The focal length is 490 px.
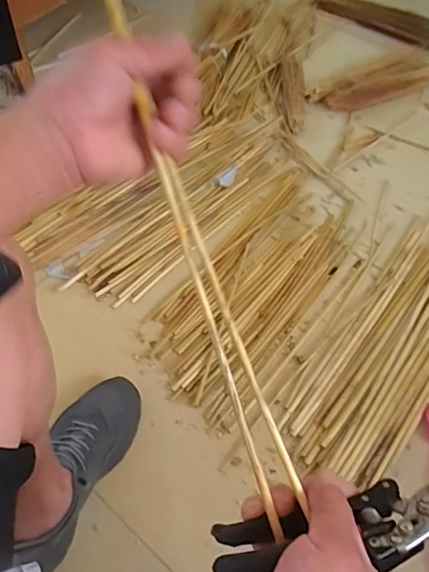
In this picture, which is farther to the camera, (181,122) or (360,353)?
(360,353)

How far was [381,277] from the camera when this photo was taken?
0.896 m

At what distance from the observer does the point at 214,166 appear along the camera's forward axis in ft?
3.410

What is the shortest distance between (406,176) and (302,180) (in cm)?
21.4

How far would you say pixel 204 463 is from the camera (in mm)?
754

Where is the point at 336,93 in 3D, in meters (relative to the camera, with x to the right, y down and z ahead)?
(0.278, -0.439, 1.117)

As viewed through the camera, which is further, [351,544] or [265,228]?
[265,228]

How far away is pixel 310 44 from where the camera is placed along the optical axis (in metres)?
1.262

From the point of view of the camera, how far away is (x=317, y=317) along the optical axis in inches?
33.76

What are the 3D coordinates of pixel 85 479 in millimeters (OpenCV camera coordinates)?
(-169, 254, 648)

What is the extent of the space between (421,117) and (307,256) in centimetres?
46.7

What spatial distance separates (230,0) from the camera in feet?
4.299

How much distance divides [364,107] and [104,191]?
61.4 cm

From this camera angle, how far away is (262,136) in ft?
3.512

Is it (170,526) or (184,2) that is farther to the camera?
(184,2)

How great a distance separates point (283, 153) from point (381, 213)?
0.803ft

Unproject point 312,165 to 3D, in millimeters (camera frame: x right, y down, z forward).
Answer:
(204, -251, 1025)

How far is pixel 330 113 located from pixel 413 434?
28.62 inches

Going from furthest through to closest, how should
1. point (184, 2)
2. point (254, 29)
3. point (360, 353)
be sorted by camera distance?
point (184, 2) > point (254, 29) > point (360, 353)

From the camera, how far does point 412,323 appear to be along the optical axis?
2.720 ft

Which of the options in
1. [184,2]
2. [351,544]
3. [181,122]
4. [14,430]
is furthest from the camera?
[184,2]

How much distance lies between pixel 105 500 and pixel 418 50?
1.179m

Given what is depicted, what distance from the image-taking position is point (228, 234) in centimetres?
95.3
